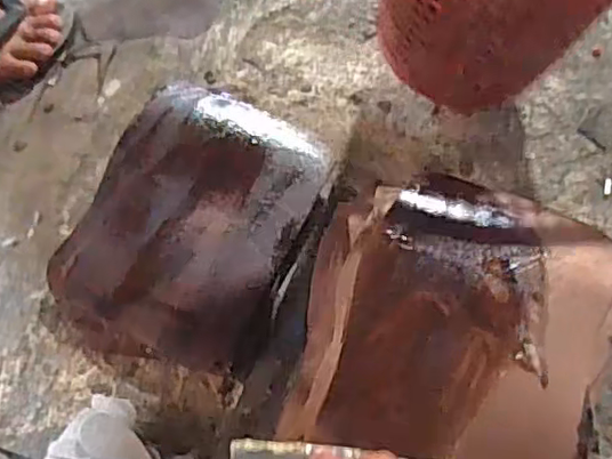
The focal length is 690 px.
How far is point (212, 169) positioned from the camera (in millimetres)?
680

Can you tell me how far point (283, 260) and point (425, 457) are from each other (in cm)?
26.6

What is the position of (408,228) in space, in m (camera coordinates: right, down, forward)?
(0.075, 0.000, 0.510)

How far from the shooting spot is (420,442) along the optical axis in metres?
0.442

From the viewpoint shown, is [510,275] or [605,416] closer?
[510,275]

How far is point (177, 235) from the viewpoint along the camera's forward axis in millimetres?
647

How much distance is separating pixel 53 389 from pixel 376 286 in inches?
12.32

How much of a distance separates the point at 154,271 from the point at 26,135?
249 mm

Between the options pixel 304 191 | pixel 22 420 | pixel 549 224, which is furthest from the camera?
pixel 304 191

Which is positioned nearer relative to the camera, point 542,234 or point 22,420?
point 542,234

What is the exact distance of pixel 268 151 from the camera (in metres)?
0.694

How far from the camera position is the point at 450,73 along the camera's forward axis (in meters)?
0.635

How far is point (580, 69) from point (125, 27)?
516mm

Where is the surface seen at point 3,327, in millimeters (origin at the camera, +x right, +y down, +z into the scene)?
(-277, 89, 628)

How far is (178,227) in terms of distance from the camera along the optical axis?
0.651 metres

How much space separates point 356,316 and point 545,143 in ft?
1.249

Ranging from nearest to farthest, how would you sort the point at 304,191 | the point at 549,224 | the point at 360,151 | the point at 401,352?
the point at 401,352
the point at 549,224
the point at 304,191
the point at 360,151

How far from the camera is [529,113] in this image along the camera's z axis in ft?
2.509

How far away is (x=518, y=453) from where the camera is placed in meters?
0.440

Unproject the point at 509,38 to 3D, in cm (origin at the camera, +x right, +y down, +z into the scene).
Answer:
(16.8, -15.8, 58.2)

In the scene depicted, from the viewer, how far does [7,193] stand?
2.335 feet

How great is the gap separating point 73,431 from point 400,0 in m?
0.466
